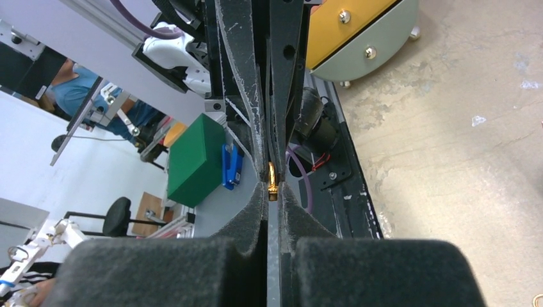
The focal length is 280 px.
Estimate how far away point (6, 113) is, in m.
2.12
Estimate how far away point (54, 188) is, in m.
2.15
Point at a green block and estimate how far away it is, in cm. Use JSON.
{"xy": [194, 172], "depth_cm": 73.0}
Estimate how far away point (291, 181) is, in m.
0.58
